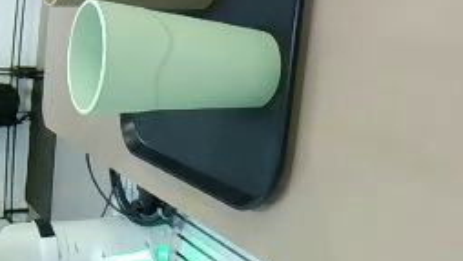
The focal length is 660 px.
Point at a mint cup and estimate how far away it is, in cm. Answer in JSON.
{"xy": [139, 59], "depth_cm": 46.0}
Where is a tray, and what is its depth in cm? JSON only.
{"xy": [228, 154], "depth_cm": 61.0}
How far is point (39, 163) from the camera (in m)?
4.516
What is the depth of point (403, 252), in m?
0.423
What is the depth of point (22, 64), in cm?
436.6
